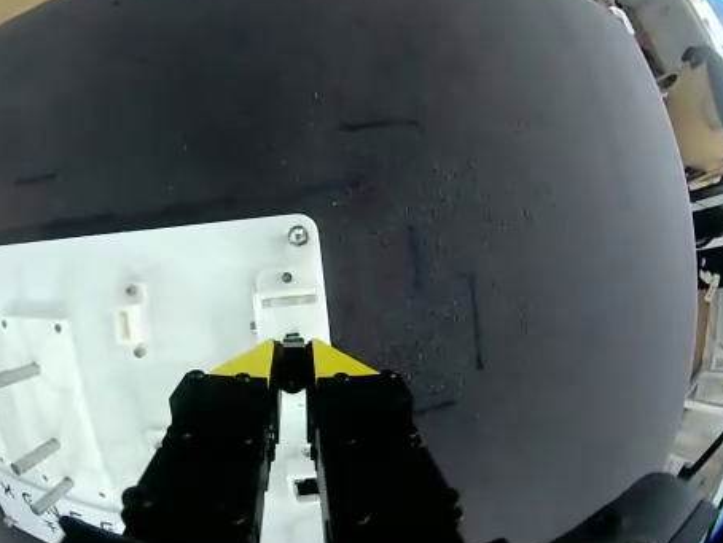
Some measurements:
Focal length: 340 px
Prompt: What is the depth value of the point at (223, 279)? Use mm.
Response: 147 millimetres

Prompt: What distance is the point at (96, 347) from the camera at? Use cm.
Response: 13.2 centimetres

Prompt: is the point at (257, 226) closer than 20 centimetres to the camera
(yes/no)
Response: Yes

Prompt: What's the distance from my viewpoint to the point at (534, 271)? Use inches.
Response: 7.5 inches

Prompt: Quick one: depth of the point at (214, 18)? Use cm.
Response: 15.1 centimetres

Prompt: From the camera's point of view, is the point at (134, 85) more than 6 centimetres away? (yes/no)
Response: Yes

